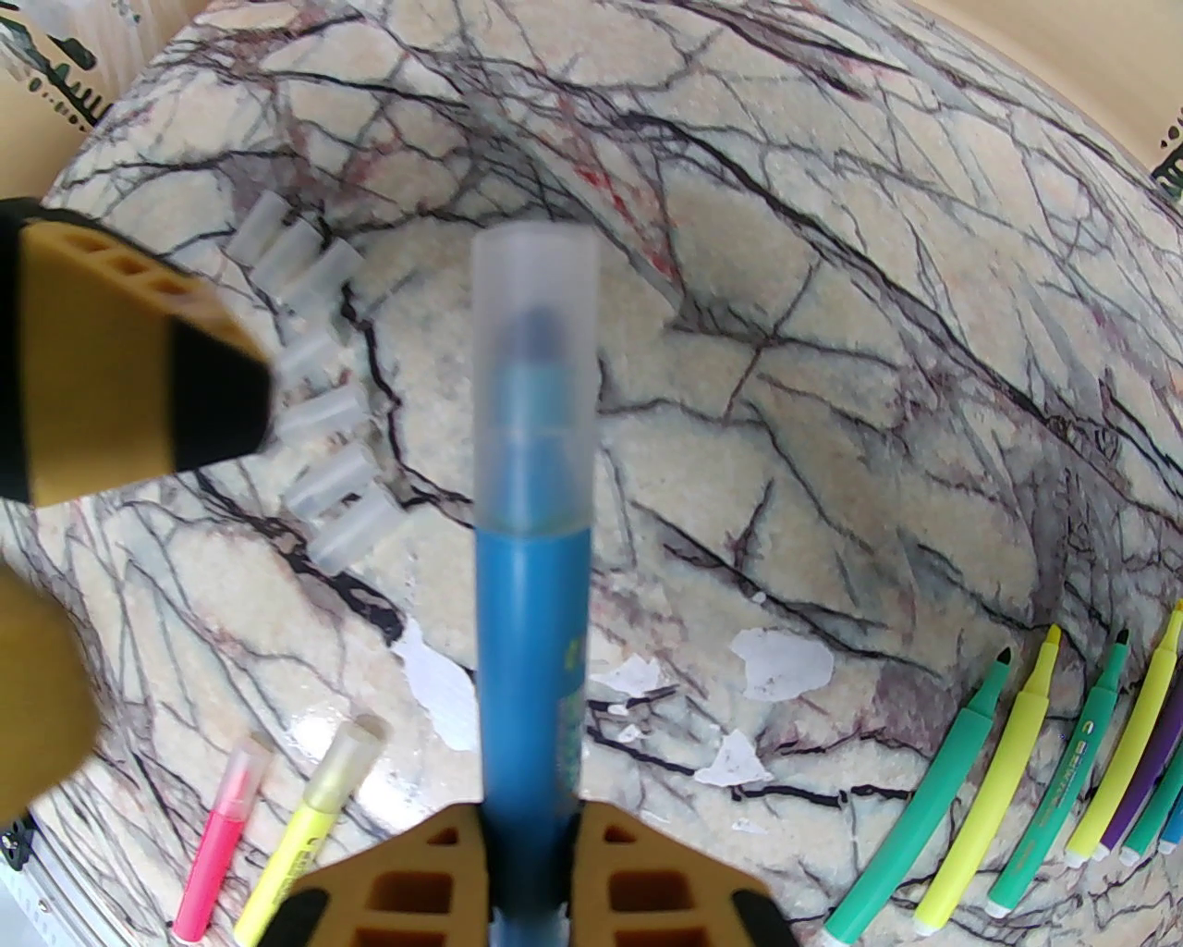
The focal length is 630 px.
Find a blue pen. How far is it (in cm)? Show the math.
Position in the image: (536, 274)
Edge pixels: (477, 584), (589, 584)
Size in pixels = 589 − 477 = 112 px
Real size ≈ 1.3 cm
Depth = focal length × real size ÷ size in pixels = 630 × 1.3 ÷ 112 = 7.3 cm
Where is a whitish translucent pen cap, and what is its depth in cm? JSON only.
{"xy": [359, 738], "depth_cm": 20.0}
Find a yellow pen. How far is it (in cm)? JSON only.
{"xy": [1029, 711], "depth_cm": 14.8}
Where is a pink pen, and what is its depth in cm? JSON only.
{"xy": [248, 761], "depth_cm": 20.4}
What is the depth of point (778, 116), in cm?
22.3
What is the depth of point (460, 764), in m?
0.20
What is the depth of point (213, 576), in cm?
23.2
